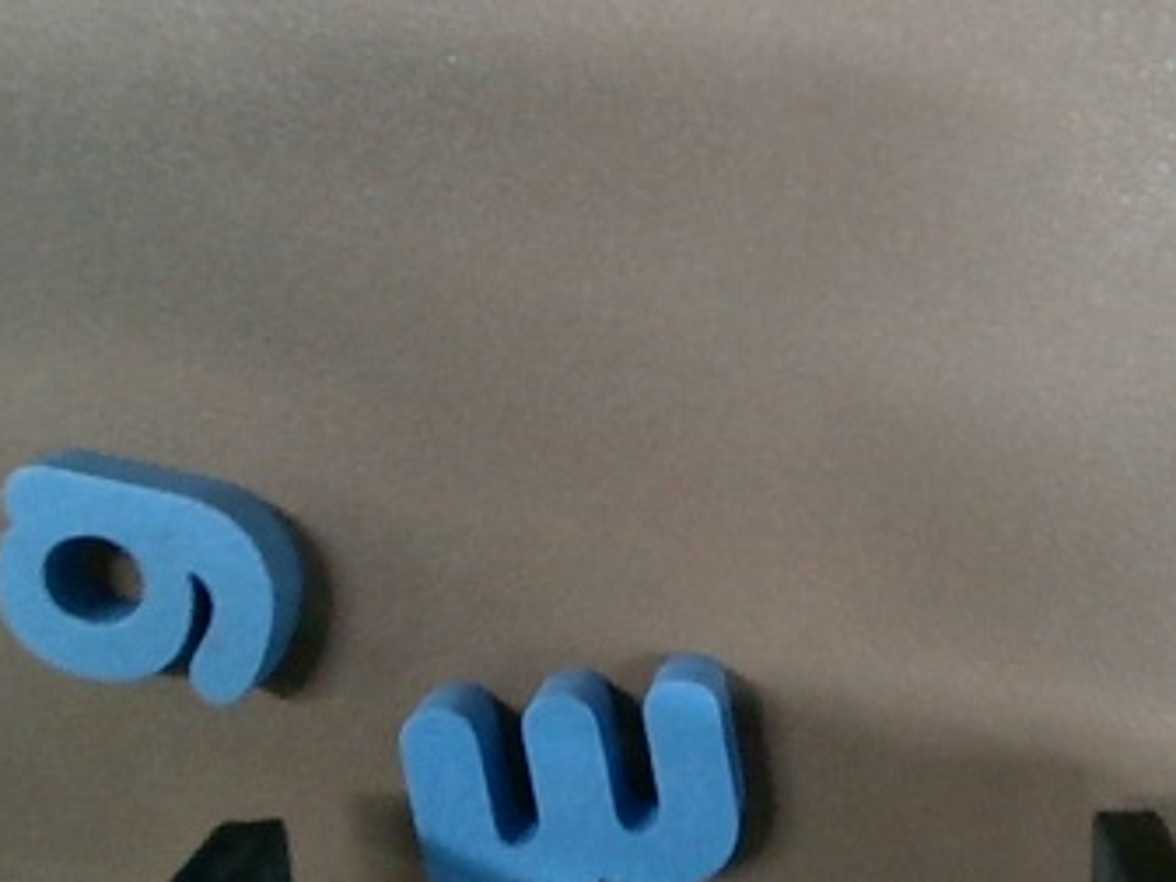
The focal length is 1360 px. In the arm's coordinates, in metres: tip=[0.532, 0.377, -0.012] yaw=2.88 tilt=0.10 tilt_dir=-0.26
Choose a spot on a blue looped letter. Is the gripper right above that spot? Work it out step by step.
Blue looped letter: at (211, 547)
Going straight down, the gripper lands at: (696, 834)
Error right in the picture ≈ -0.050 m
Error up in the picture ≈ 0.039 m
Picture right, in the arm's axes = (cos(yaw), sin(yaw)) = (cos(2.88), sin(2.88)) = (-0.966, 0.259)
Picture up, in the arm's axes = (-sin(yaw), cos(yaw)) = (-0.259, -0.966)
Move = error right × picture right + error up × picture up = -0.050 × (-0.966, 0.259) + 0.039 × (-0.259, -0.966) = (0.038, -0.051) m
Target = tip + move = (0.532, 0.377) + (0.038, -0.051) = (0.570, 0.326) m
Distance to move = √(0.038² + (-0.051)²) = 0.064 m
Lined up (within 0.02 m)? 0.064 ≥ 0.02, so no
